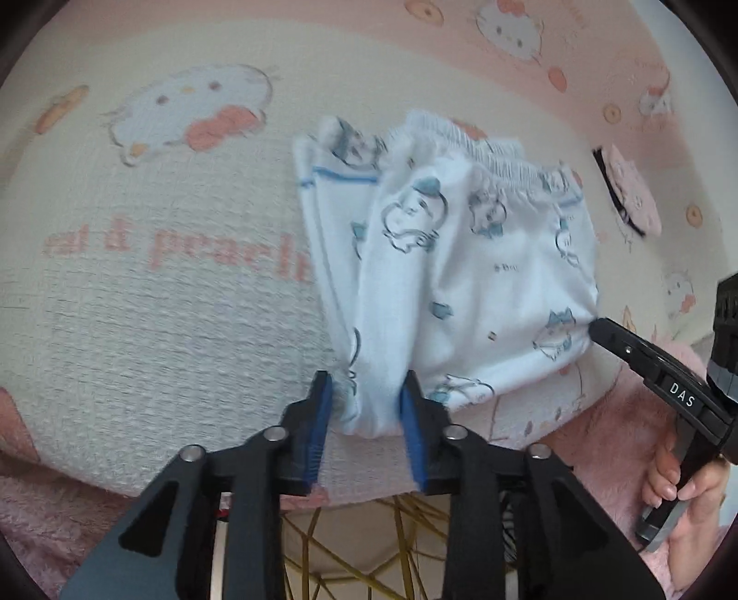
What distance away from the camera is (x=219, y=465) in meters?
0.065

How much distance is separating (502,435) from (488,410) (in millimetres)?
30

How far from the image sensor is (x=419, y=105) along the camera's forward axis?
22.3cm

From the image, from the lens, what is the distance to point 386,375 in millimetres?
125

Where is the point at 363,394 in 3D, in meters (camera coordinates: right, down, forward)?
(-0.002, 0.040, 0.126)

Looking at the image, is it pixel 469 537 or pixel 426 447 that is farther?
pixel 426 447

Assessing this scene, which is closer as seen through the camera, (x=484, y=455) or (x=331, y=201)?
(x=484, y=455)

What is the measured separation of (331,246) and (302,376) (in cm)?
7.3

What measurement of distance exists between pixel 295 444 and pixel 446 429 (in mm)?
46

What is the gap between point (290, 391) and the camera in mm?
144

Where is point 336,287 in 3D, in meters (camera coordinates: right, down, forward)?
(-0.016, -0.011, 0.151)

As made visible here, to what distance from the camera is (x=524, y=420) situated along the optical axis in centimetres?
19.9

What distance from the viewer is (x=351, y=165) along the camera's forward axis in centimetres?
16.9

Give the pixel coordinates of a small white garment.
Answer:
(485, 277)

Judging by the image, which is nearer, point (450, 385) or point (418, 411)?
point (418, 411)

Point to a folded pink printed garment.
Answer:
(630, 194)

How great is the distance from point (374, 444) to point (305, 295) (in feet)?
0.314

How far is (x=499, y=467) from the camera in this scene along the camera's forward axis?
0.214 ft

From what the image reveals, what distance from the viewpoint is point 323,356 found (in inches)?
6.06
